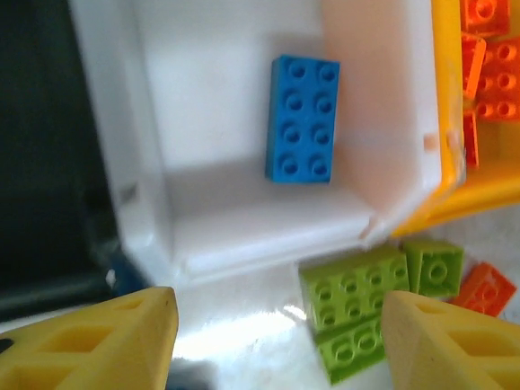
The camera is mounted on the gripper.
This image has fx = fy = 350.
### Hey, quick one: is the small lime green brick at 434,260 or the larger green lego at 347,288 closer to the gripper's fingertips?
the larger green lego

### Which is closer to the tips of the gripper's fingers, the blue lego at 304,82 or the white bin at 180,35?
the blue lego

